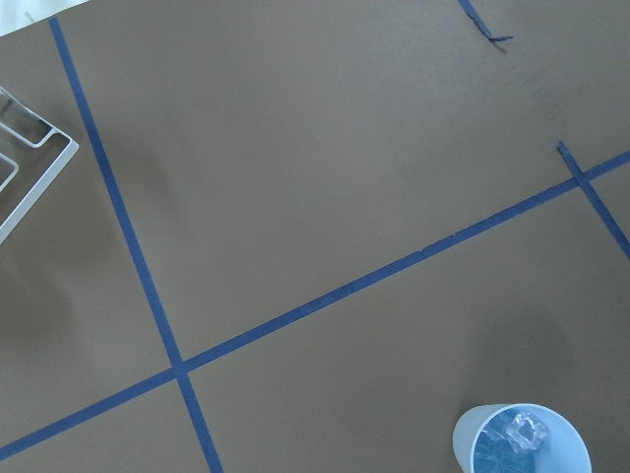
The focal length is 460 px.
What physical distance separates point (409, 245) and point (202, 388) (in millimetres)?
219

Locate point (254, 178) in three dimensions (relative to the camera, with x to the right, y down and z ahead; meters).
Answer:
(-0.058, -0.057, 0.433)

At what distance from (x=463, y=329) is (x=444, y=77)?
9.68 inches

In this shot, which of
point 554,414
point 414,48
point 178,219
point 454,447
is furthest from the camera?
point 414,48

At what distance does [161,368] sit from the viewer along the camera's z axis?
393 millimetres

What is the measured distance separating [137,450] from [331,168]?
296mm

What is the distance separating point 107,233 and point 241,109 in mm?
173

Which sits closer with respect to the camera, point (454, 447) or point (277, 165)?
point (454, 447)

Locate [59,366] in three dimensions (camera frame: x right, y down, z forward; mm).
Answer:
(-222, 110, 395)

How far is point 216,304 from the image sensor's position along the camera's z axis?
0.405 m

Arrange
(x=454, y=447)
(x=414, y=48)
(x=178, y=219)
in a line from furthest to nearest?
(x=414, y=48) → (x=178, y=219) → (x=454, y=447)

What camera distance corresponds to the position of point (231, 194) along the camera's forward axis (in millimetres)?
430

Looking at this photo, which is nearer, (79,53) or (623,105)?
(623,105)

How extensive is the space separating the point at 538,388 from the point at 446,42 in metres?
0.338

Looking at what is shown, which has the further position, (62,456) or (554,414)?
(62,456)

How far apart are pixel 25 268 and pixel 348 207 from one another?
30.2 centimetres

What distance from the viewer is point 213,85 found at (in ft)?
1.507

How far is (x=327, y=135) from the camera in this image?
44.2cm

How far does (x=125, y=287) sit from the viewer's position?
16.18 inches

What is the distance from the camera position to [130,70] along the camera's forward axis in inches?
18.35

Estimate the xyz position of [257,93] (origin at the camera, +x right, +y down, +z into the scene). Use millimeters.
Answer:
(-58, -145, 456)

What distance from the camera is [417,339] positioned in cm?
39.2

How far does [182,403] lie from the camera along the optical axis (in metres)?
0.385
